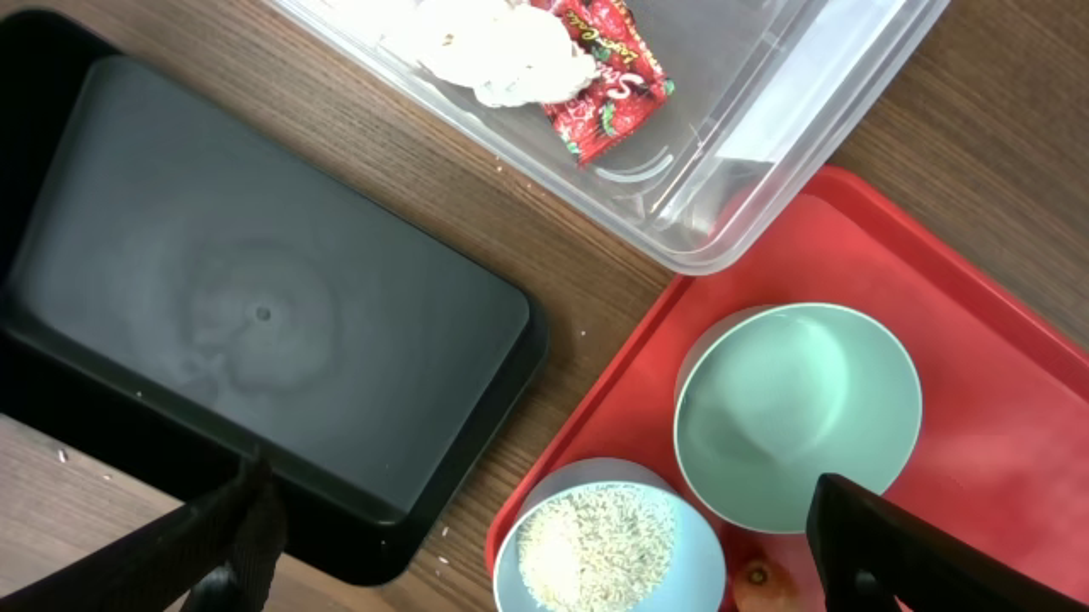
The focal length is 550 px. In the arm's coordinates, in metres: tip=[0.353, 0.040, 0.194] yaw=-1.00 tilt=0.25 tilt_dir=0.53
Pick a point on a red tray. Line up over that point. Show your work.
Red tray: at (992, 481)
Where the gripper would land: (539, 292)
Offset right in the picture ≈ 0.271 m
Offset up in the picture ≈ -0.113 m
Picture right, in the arm's axes = (cos(yaw), sin(yaw)) = (cos(-1.00), sin(-1.00)) = (0.540, -0.841)
Picture up, in the arm's axes = (-sin(yaw), cos(yaw)) = (0.841, 0.540)
Move = offset right * picture right + offset up * picture up = 0.271 * (0.540, -0.841) + (-0.113) * (0.841, 0.540) = (0.051, -0.289) m
New position = tip + move = (0.353, 0.040) + (0.051, -0.289) = (0.404, -0.249) m
Length of the move = sqrt(0.051^2 + (-0.289)^2) = 0.293 m
Lined up to begin with (within 0.02 m)? 0.293 >= 0.02, so no
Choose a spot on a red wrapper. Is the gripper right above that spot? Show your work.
Red wrapper: at (596, 119)
Where the gripper would land: (539, 292)
Offset right in the picture ≈ 0.026 m
Offset up in the picture ≈ 0.087 m
Picture right, in the arm's axes = (cos(yaw), sin(yaw)) = (cos(-1.00), sin(-1.00)) = (0.540, -0.841)
Picture up, in the arm's axes = (-sin(yaw), cos(yaw)) = (0.841, 0.540)
Move = offset right * picture right + offset up * picture up = 0.026 * (0.540, -0.841) + 0.087 * (0.841, 0.540) = (0.087, 0.025) m
New position = tip + move = (0.353, 0.040) + (0.087, 0.025) = (0.440, 0.065) m
Length of the move = sqrt(0.087^2 + 0.025^2) = 0.091 m
Lined up (within 0.02 m)? 0.091 >= 0.02, so no
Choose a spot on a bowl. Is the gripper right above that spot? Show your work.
Bowl: at (800, 393)
Where the gripper would land: (539, 292)
Offset right in the picture ≈ 0.147 m
Offset up in the picture ≈ -0.056 m
Picture right, in the arm's axes = (cos(yaw), sin(yaw)) = (cos(-1.00), sin(-1.00)) = (0.540, -0.841)
Picture up, in the arm's axes = (-sin(yaw), cos(yaw)) = (0.841, 0.540)
Move = offset right * picture right + offset up * picture up = 0.147 * (0.540, -0.841) + (-0.056) * (0.841, 0.540) = (0.032, -0.154) m
New position = tip + move = (0.353, 0.040) + (0.032, -0.154) = (0.385, -0.114) m
Length of the move = sqrt(0.032^2 + (-0.154)^2) = 0.157 m
Lined up (within 0.02 m)? 0.157 >= 0.02, so no
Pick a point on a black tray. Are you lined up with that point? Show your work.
Black tray: at (240, 320)
Where the gripper would land: (539, 292)
Offset right in the picture ≈ -0.161 m
Offset up in the picture ≈ -0.016 m
Picture right, in the arm's axes = (cos(yaw), sin(yaw)) = (cos(-1.00), sin(-1.00)) = (0.540, -0.841)
Picture up, in the arm's axes = (-sin(yaw), cos(yaw)) = (0.841, 0.540)
Move = offset right * picture right + offset up * picture up = -0.161 * (0.540, -0.841) + (-0.016) * (0.841, 0.540) = (-0.100, 0.127) m
New position = tip + move = (0.353, 0.040) + (-0.100, 0.127) = (0.253, 0.167) m
Length of the move = sqrt((-0.100)^2 + 0.127^2) = 0.162 m
Lined up (within 0.02 m)? 0.162 >= 0.02, so no
